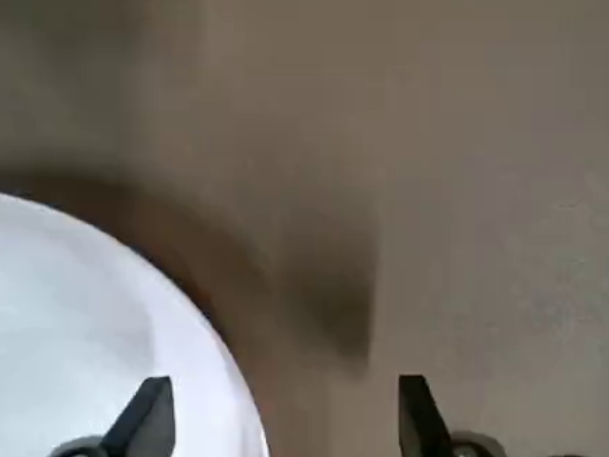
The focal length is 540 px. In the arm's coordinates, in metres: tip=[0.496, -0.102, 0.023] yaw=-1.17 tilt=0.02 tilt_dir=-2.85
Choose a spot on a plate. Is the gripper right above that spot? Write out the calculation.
Plate: pixel (20, 324)
Going straight down, the gripper lands at: (293, 366)
Offset right in the image ≈ -0.087 m
Offset up in the image ≈ 0.014 m
Image right, in the arm's axes = (cos(yaw), sin(yaw)) = (cos(-1.17), sin(-1.17)) = (0.390, -0.921)
Image up, in the arm's axes = (-sin(yaw), cos(yaw)) = (0.921, 0.390)
Move = offset right × image right + offset up × image up = -0.087 × (0.390, -0.921) + 0.014 × (0.921, 0.390) = (-0.021, 0.086) m
New position = tip + move = (0.496, -0.102) + (-0.021, 0.086) = (0.475, -0.016) m
Distance to move = √((-0.021)² + 0.086²) = 0.089 m
Lined up (within 0.02 m)? 0.089 ≥ 0.02, so no
